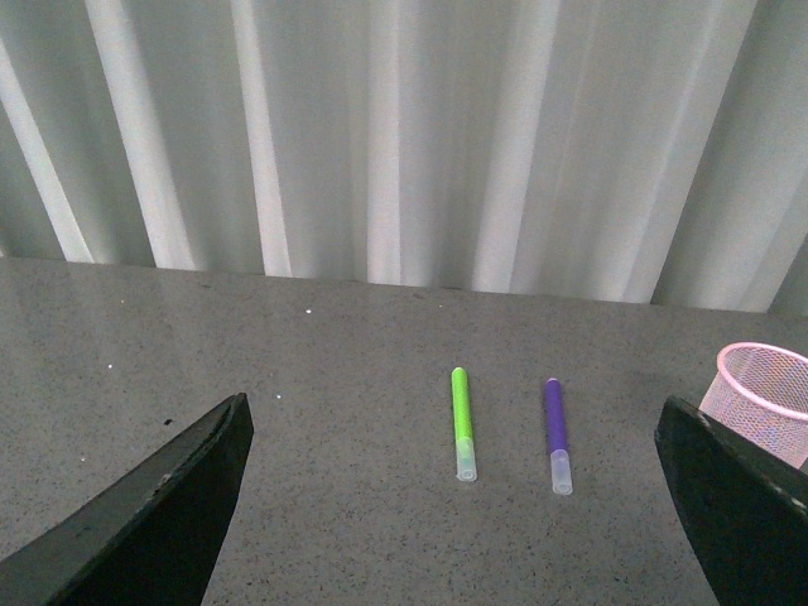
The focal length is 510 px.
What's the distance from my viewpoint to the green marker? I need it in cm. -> roughly 43.8 cm
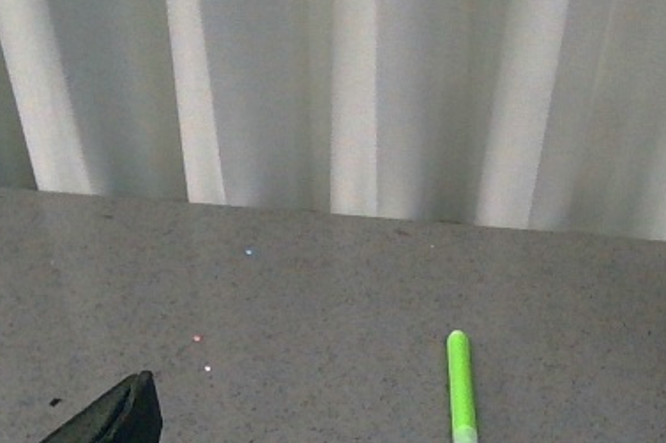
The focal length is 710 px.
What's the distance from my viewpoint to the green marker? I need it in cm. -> roughly 43.8 cm
